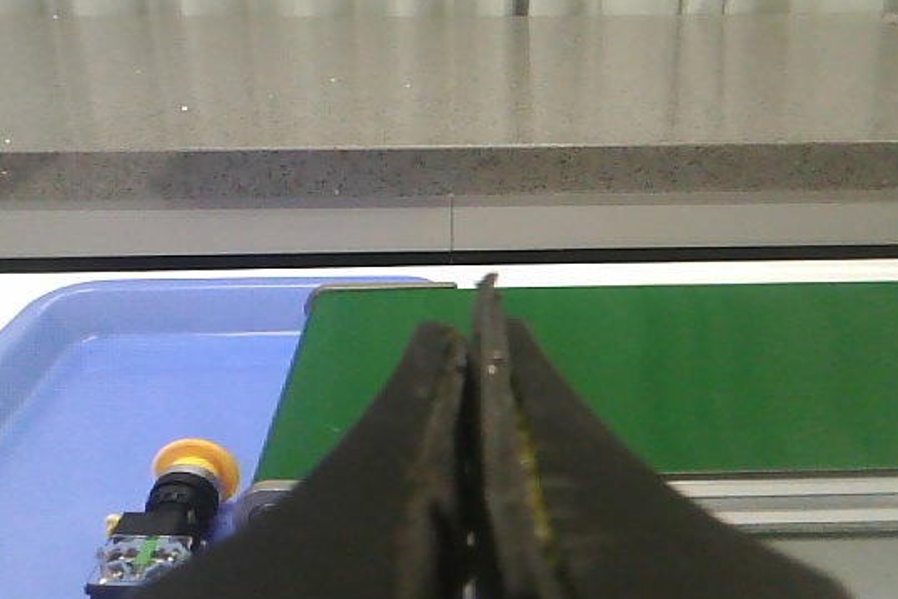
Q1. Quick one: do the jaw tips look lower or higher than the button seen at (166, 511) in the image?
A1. Higher.

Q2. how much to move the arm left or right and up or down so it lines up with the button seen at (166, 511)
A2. Left 4.8 inches, down 6.8 inches.

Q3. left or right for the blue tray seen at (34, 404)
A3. Left.

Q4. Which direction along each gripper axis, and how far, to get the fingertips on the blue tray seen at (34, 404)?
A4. Left 8.8 inches, down 7.4 inches, forward 10.9 inches.

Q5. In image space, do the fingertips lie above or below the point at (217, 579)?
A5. Above.

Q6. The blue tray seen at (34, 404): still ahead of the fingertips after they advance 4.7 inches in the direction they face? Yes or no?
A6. Yes.

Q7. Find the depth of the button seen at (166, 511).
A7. 13.4 inches.

